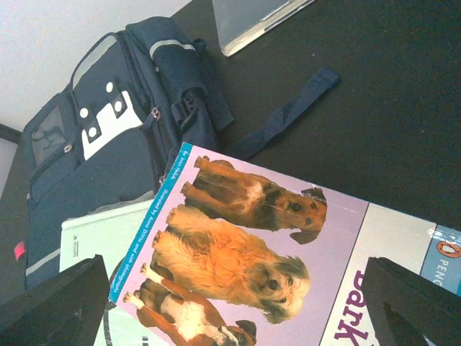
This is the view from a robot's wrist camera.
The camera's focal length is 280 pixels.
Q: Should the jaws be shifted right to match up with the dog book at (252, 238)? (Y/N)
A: Y.
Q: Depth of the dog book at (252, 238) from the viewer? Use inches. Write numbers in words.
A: Eight inches.
